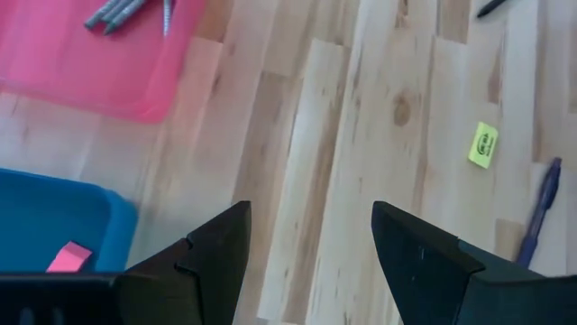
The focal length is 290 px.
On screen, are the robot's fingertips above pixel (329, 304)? yes
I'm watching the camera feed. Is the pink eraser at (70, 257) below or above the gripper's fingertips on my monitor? below
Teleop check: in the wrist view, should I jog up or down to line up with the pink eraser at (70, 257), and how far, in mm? down by 98mm
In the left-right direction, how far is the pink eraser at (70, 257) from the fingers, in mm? left by 193mm
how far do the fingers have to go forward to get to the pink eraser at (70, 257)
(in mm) around 101mm
